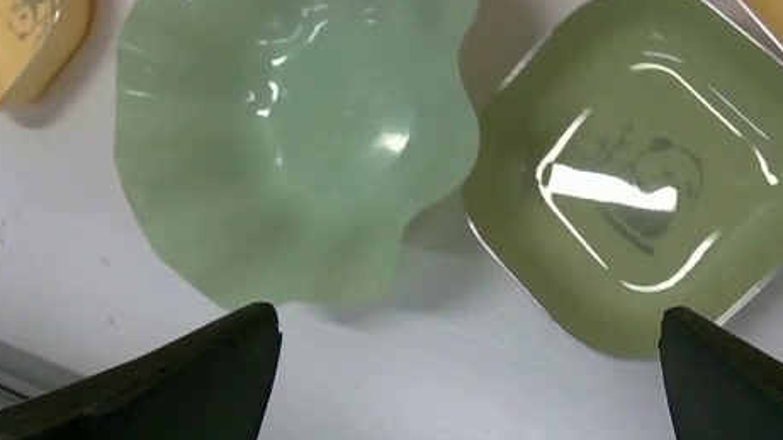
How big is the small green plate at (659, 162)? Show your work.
Actual size ≈ 14.3 cm
Edges: (527, 288), (765, 51)
Size in the image = √((765 - 527)² + (288 - 51)²) = 336 px
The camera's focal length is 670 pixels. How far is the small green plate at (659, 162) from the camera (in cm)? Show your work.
Distance from the camera = focal length × actual size / size in the image = 670 × 14.3 / 336 = 28.5 cm
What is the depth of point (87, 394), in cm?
9.1
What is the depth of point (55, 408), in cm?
8.6
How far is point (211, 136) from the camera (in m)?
0.394
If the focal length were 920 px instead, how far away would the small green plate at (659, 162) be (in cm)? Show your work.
Distance from the camera = focal length × actual size / size in the image = 920 × 14.3 / 336 = 39.2 cm
